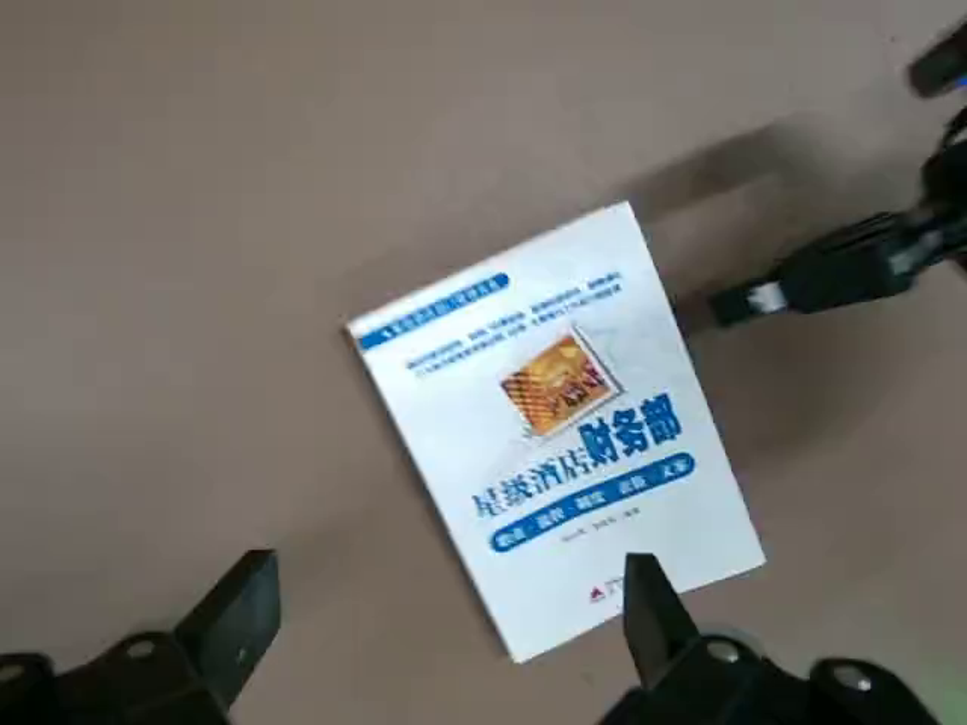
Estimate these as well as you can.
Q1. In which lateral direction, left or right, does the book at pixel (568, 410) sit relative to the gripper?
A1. right

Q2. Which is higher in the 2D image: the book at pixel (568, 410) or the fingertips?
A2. The book at pixel (568, 410).

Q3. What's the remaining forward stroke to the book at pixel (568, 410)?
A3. Approx. 19.6 cm.

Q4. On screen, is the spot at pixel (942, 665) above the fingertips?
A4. No.

